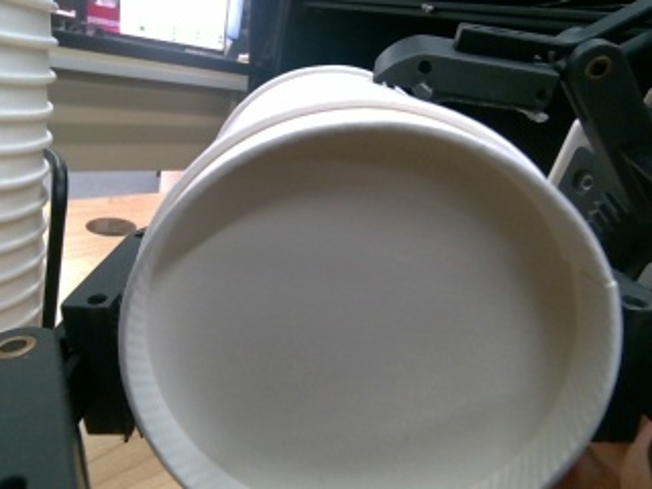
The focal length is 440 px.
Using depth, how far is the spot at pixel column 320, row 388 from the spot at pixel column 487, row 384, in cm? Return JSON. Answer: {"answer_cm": 2.8}
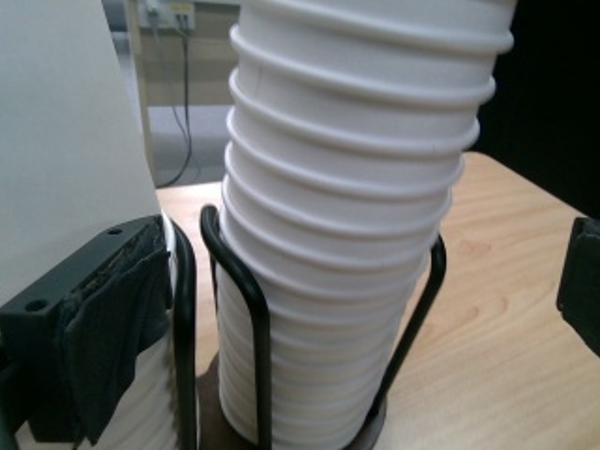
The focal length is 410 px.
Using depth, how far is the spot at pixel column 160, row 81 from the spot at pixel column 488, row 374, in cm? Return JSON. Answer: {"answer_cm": 143.8}
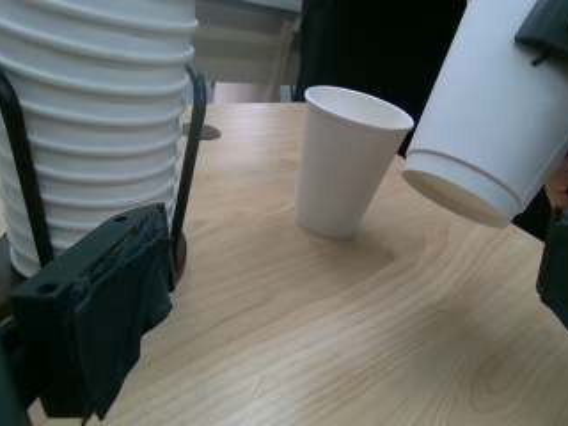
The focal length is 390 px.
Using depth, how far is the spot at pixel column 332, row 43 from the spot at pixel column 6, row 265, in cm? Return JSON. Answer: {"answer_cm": 148.5}
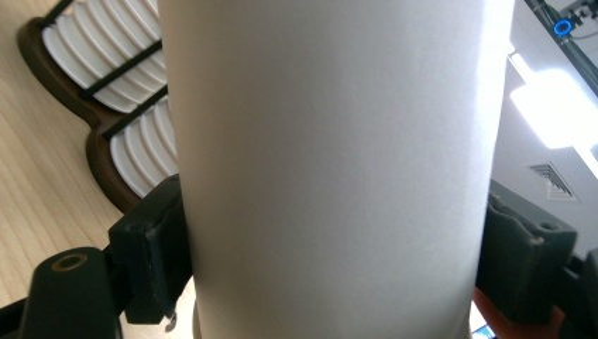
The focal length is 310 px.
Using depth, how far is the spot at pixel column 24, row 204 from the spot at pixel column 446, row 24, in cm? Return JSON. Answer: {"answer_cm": 20.8}
